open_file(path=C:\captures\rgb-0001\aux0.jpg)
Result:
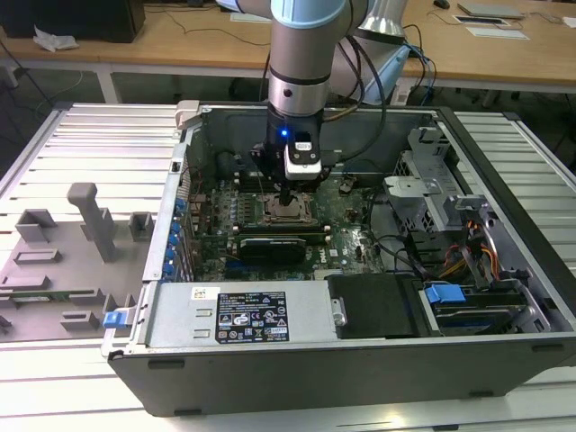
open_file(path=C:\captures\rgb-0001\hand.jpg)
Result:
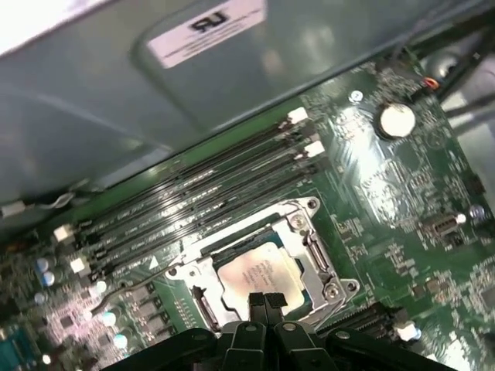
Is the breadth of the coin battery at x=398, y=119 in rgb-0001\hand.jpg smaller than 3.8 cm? Yes
